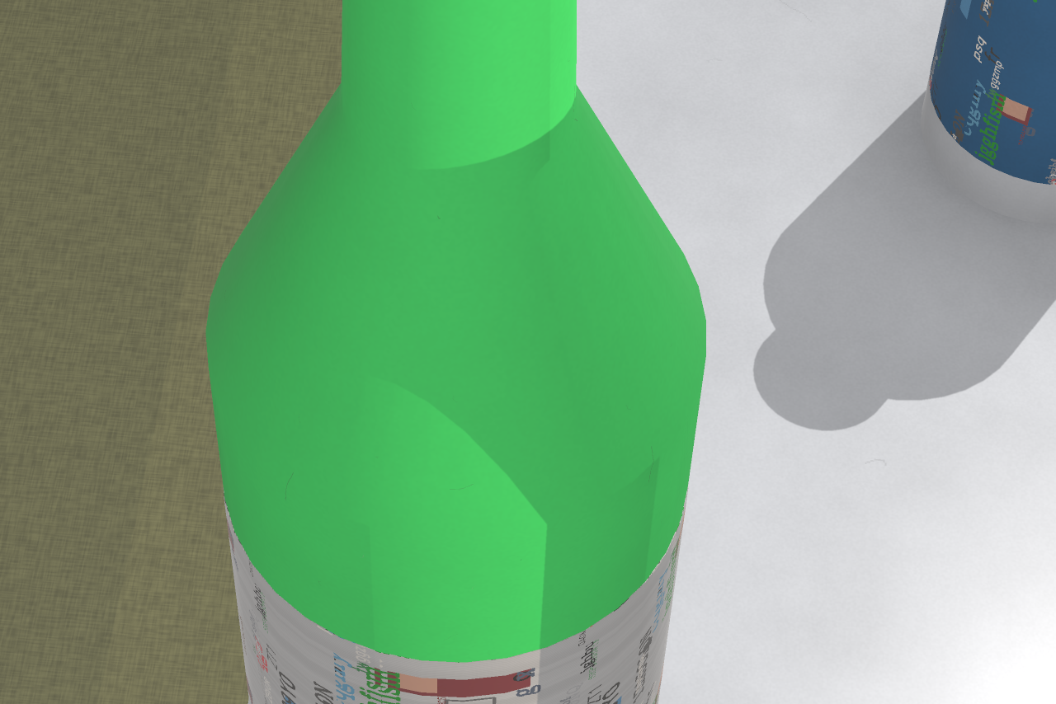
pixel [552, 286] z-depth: 354 mm
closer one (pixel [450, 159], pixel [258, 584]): Pixel [450, 159]
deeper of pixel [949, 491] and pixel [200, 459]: Pixel [200, 459]
